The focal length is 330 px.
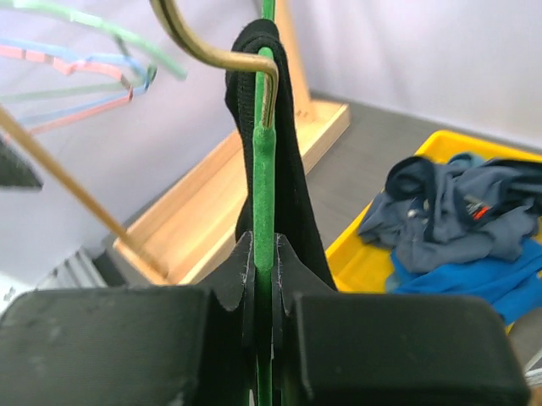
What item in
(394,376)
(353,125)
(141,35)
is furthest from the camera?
(353,125)

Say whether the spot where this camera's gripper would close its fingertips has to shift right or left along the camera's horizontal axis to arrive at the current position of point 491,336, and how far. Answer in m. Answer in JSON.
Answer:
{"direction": "right", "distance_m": 0.024}

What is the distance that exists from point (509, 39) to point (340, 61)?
371mm

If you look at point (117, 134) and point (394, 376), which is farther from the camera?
point (117, 134)

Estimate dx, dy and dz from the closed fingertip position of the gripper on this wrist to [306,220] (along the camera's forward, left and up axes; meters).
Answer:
(0.025, -0.021, 0.009)

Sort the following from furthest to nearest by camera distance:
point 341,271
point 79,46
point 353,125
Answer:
point 353,125
point 79,46
point 341,271

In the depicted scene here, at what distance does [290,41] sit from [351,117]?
244mm

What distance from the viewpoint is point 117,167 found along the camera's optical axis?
0.776 m

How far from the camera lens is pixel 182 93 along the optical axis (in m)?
0.814

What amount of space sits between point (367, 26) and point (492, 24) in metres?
0.241

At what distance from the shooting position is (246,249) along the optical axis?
0.119 metres

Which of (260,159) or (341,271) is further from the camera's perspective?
(341,271)

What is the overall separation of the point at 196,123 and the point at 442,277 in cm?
69.0

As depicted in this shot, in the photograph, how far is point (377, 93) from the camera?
0.809 metres

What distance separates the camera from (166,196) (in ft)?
2.480

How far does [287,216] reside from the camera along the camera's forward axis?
17.4 centimetres

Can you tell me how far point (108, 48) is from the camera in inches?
26.11

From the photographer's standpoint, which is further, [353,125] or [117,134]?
[353,125]

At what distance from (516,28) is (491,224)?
1.128ft

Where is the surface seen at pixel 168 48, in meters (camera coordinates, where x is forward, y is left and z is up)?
(0.746, 0.236, 0.350)

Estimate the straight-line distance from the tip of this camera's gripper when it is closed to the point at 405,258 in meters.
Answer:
0.373

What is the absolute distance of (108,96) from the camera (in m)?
0.700

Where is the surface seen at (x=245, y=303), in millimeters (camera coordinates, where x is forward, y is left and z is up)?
(83, 7, -25)

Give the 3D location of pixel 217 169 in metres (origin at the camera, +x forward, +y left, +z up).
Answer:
(0.832, 0.138, 0.083)

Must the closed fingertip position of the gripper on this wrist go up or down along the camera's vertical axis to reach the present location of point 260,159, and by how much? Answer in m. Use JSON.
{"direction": "up", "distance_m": 0.032}

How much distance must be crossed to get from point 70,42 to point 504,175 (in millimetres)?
758

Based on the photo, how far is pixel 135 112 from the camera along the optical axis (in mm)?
753
